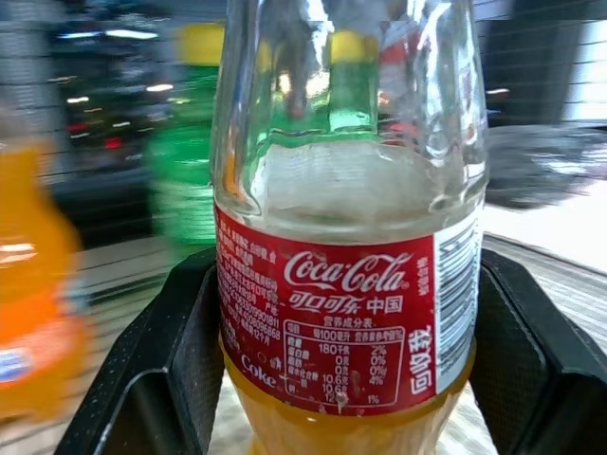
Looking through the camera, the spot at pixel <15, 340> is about 14cm away.
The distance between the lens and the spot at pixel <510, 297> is 7cm.
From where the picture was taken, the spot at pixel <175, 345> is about 6cm away.
